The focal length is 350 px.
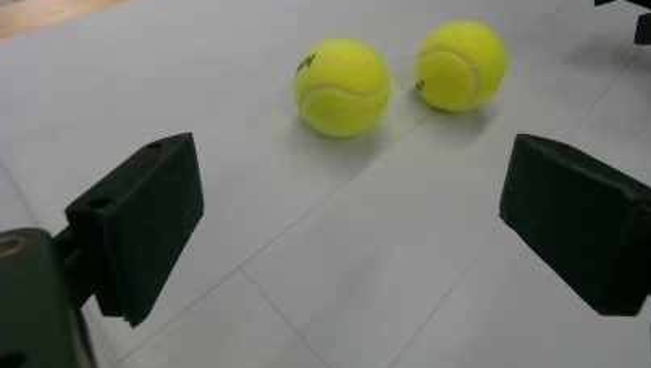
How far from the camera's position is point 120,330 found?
6.75 inches

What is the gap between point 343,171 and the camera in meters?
0.24

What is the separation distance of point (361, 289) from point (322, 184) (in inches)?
2.87

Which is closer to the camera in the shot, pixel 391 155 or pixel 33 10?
pixel 391 155

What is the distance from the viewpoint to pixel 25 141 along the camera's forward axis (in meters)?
0.24

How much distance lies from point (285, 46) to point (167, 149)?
265 millimetres

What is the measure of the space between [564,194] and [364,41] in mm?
296

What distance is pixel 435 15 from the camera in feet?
1.23

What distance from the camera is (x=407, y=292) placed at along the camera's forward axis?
0.638 feet

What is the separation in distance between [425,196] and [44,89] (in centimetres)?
29.6

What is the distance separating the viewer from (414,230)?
0.717 ft

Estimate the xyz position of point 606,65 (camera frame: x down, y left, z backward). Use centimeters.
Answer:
(-12.0, -28.4, -34.7)

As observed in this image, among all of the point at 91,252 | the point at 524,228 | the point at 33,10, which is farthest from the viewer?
the point at 33,10

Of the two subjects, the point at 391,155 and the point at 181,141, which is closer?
the point at 181,141

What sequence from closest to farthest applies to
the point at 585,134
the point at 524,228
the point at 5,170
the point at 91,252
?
the point at 91,252
the point at 524,228
the point at 5,170
the point at 585,134

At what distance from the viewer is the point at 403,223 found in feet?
0.72

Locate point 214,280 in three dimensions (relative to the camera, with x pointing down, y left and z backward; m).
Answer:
(0.052, 0.060, -0.190)

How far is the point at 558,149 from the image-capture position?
8.1 cm

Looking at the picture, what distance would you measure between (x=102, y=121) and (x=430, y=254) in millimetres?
243

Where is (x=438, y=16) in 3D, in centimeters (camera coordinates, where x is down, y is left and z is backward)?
(-18.1, -12.2, -37.5)

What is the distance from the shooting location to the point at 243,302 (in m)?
0.18
